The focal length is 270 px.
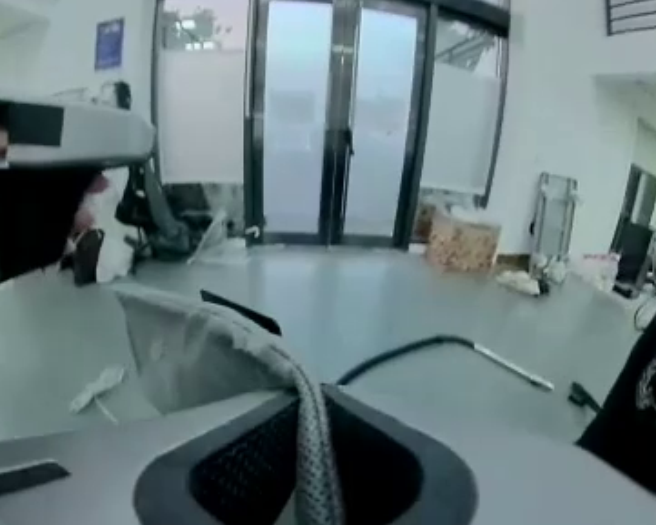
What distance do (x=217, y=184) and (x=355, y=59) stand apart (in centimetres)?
188.3

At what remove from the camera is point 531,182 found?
264.4 centimetres

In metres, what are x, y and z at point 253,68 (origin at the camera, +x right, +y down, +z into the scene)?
(-0.695, -1.856, 2.213)

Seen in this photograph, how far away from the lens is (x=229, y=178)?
2652mm

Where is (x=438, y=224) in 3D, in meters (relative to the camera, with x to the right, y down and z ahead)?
(1.194, -0.402, 2.840)

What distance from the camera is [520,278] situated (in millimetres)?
2503

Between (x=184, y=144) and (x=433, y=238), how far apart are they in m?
2.828

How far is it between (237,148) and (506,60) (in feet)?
10.164

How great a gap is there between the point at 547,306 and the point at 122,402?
316.5 cm

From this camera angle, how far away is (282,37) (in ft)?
6.933

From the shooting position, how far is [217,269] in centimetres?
228.8

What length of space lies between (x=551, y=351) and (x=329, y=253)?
2.134m

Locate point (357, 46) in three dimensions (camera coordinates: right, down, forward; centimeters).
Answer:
(30.7, -208.6, 222.5)

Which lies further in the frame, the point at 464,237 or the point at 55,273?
the point at 464,237

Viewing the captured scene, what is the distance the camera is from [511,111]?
8.002 ft

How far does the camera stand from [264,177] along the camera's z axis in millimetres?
2713

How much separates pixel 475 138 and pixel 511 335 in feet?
7.102

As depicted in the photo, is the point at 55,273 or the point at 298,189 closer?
the point at 55,273

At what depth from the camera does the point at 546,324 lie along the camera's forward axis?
1.904 metres

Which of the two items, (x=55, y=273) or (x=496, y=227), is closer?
(x=55, y=273)

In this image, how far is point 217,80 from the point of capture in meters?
2.225
